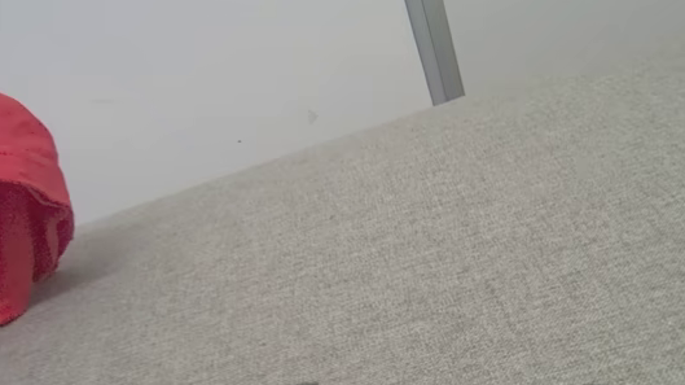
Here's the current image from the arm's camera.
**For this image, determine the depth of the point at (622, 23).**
571 millimetres

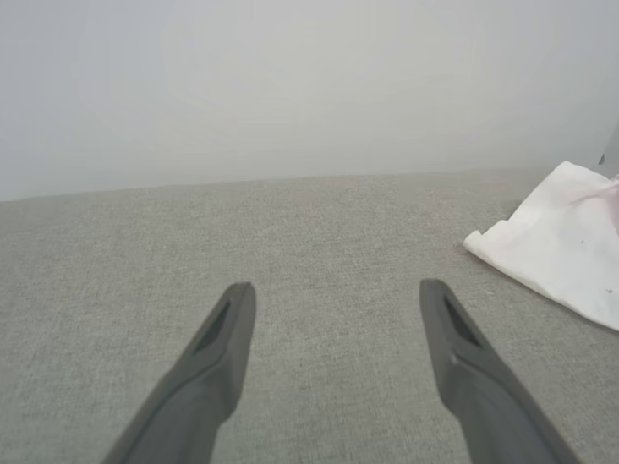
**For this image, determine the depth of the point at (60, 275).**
276 millimetres

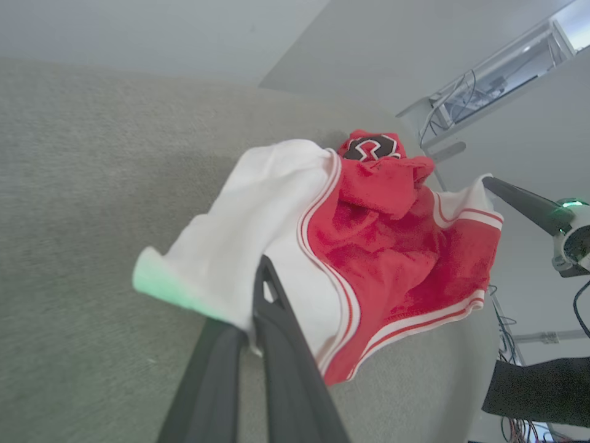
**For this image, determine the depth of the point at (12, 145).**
145 millimetres

